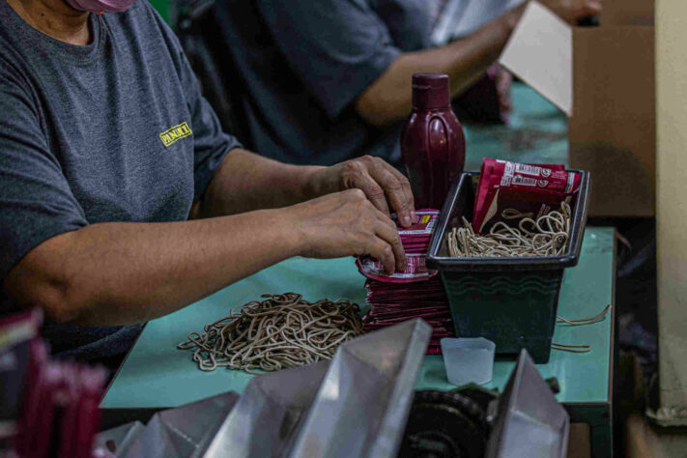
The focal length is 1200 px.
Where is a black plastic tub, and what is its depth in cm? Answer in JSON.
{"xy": [504, 280], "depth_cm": 137.0}
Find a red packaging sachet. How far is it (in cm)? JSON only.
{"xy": [520, 191], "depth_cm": 158.3}
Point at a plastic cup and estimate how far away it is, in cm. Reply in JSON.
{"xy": [468, 359], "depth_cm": 137.0}
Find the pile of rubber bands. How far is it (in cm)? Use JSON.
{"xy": [274, 333], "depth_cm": 148.8}
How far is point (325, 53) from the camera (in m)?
2.257
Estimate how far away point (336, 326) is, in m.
1.519
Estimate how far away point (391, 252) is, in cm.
149.0
